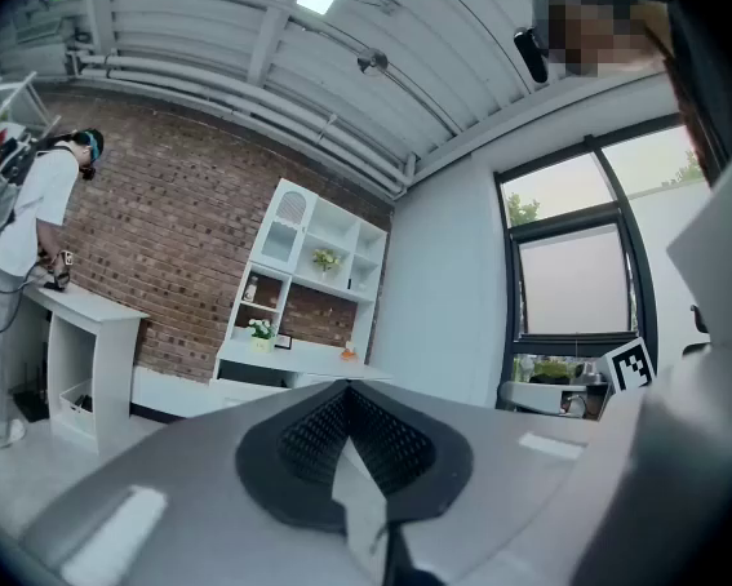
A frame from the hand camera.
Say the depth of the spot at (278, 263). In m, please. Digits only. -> 1.160
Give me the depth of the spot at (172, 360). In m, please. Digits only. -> 0.949
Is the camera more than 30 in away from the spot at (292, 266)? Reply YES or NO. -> YES
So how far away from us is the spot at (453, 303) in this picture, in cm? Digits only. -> 144.2
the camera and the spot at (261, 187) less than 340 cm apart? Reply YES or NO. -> YES
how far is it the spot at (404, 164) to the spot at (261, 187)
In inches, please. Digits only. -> 64.1
